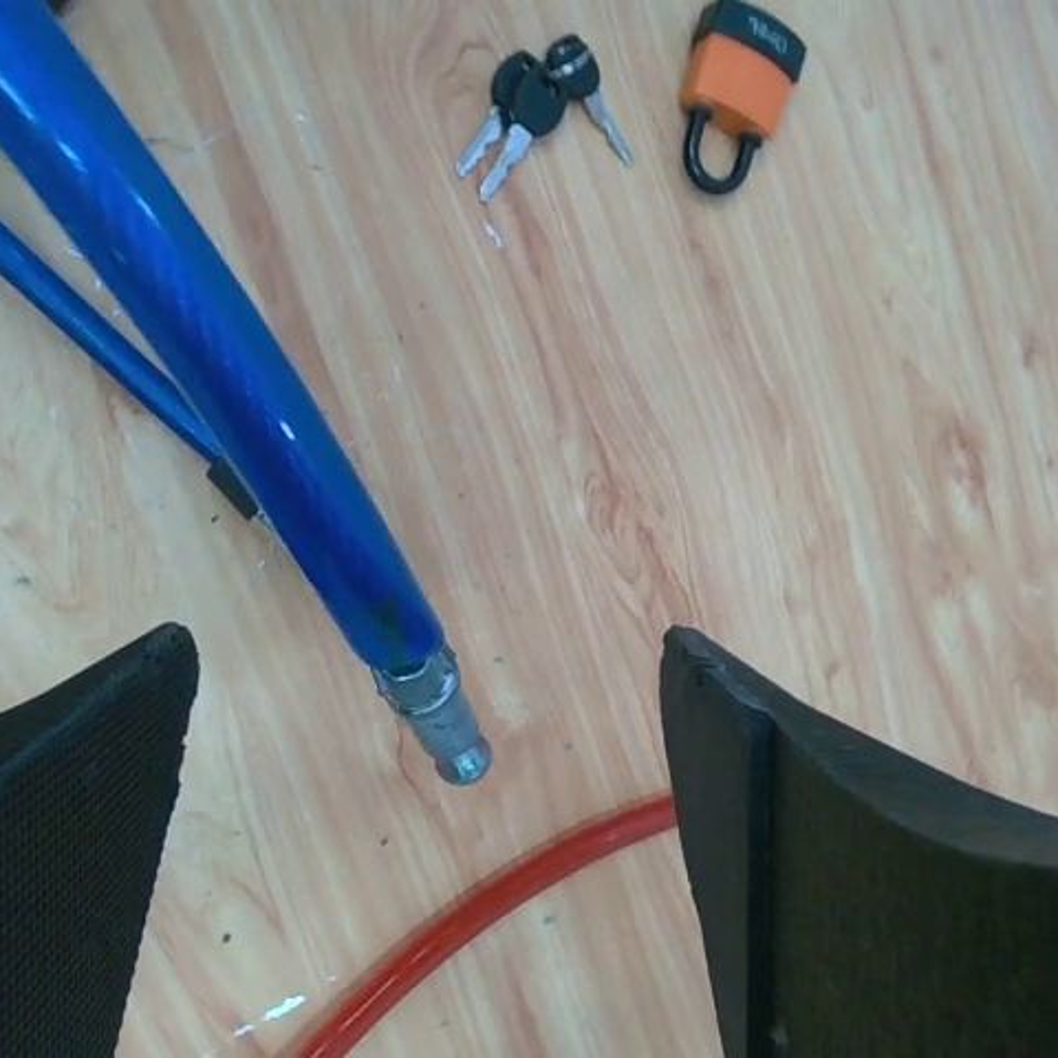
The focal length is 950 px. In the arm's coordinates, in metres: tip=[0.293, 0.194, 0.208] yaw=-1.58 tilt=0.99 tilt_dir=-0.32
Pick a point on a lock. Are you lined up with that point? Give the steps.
Lock: pixel (746, 45)
Where the gripper would land if it went straight down: (219, 607)
Offset right in the image ≈ 0.196 m
Offset up in the image ≈ 0.222 m
Image right, in the arm's axes = (cos(yaw), sin(yaw)) = (cos(-1.58), sin(-1.58)) = (-0.009, -1.000)
Image up, in the arm's axes = (-sin(yaw), cos(yaw)) = (1.000, -0.009)
Move = offset right * image right + offset up * image up = 0.196 * (-0.009, -1.000) + 0.222 * (1.000, -0.009) = (0.220, -0.198) m
Target = tip + move = (0.293, 0.194) + (0.220, -0.198) = (0.513, -0.004) m
Distance to move = sqrt(0.220^2 + (-0.198)^2) = 0.296 m
Lined up (within 0.02 m)? 0.296 >= 0.02, so no
